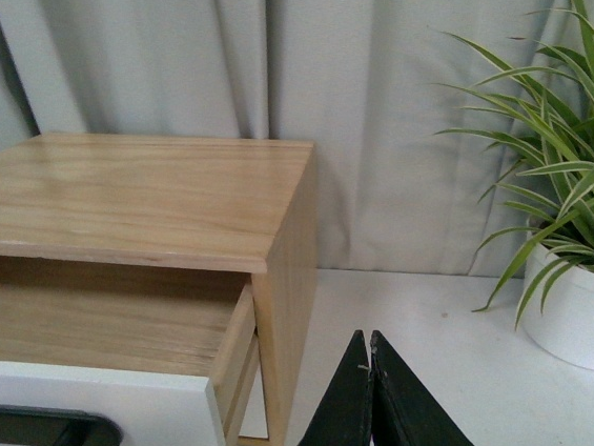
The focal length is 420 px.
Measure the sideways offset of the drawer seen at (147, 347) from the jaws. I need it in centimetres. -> left: 14.1 cm
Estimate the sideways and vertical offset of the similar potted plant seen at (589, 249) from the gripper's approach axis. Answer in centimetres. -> right: 25.4 cm and down: 13.9 cm
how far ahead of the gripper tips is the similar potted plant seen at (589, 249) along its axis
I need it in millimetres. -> 277 mm
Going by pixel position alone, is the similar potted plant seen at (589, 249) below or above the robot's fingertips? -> above
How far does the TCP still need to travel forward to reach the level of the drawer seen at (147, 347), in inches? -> 6.2 in
